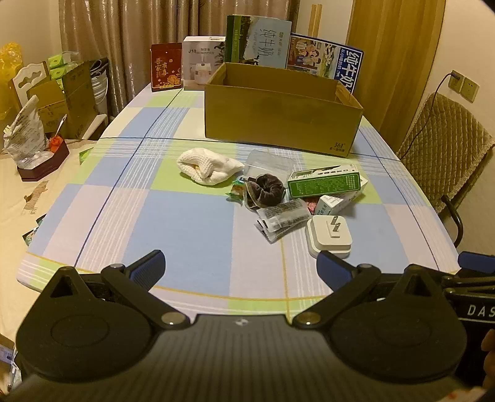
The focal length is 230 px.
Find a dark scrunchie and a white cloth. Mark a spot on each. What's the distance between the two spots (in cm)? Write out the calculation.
Dark scrunchie: pixel (266, 192), depth ≈ 34.8 cm
White cloth: pixel (207, 165), depth ≈ 36.2 cm
Difference in the image plane ≈ 10.1 cm
Depth difference = 36.2 − 34.8 = 1.4 cm
Straight-line distance = √(difference in the image plane² + depth difference²) = √(10.1² + 1.4²) = 10.2 cm
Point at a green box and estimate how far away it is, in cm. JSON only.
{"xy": [325, 184], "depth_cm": 33.8}
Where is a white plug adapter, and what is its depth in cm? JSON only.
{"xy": [329, 237], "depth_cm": 29.7}
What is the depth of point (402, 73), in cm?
80.2
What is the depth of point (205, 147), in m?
0.473
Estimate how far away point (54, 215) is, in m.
0.309
